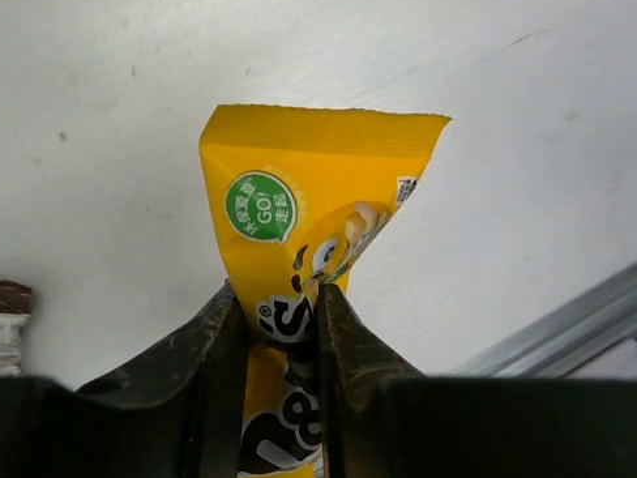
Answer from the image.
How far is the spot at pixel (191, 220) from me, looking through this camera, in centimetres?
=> 23.1 centimetres
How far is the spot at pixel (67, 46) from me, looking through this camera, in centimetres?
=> 19.9 centimetres
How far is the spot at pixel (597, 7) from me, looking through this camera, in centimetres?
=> 26.3 centimetres
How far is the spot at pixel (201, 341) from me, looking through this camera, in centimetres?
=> 9.6 centimetres
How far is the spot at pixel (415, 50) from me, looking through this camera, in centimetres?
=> 24.1 centimetres
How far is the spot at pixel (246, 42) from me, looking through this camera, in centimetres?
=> 21.8 centimetres
